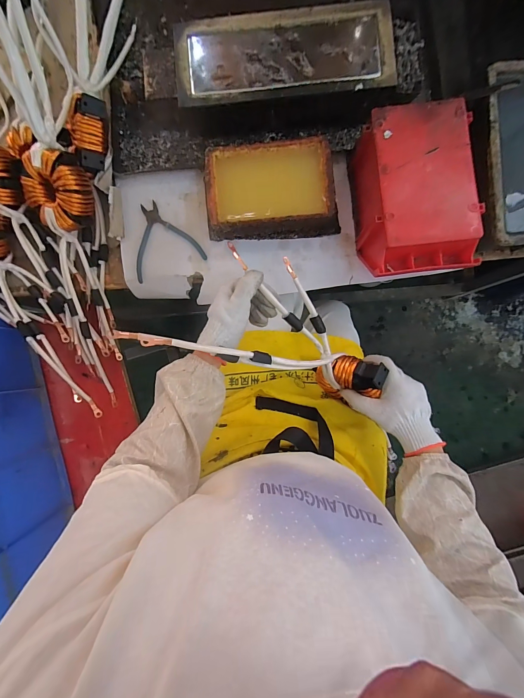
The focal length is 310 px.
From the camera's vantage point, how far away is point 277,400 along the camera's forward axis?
0.540 m

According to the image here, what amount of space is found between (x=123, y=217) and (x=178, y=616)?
0.583 m

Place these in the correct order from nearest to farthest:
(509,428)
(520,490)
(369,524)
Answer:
(369,524), (520,490), (509,428)

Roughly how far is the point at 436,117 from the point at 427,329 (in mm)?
1033

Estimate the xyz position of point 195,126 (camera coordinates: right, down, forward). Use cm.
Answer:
(-11.9, -40.1, 55.7)

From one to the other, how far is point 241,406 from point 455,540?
0.337 meters

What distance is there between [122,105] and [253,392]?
23.00 inches

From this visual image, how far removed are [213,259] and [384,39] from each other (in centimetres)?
43.2

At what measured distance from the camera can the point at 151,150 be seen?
0.576 m

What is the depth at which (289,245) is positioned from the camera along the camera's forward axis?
1.817 feet

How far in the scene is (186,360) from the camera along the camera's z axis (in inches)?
16.34

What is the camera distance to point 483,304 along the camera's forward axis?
1.335 m

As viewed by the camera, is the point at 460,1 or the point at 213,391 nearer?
the point at 213,391

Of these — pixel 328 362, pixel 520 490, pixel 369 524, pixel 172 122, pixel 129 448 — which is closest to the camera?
pixel 369 524

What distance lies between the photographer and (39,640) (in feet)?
0.527

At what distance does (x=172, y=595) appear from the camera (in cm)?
18.5

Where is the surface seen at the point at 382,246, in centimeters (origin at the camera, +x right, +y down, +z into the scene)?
(17.7, -15.0, 45.3)

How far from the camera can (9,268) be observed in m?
0.548

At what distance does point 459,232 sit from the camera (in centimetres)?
43.5

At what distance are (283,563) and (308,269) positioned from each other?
0.447 metres

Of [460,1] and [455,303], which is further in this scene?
[455,303]

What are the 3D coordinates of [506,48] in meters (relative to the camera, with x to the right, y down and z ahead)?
(0.445, -0.548, 0.565)

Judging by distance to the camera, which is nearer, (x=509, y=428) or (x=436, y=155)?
(x=436, y=155)
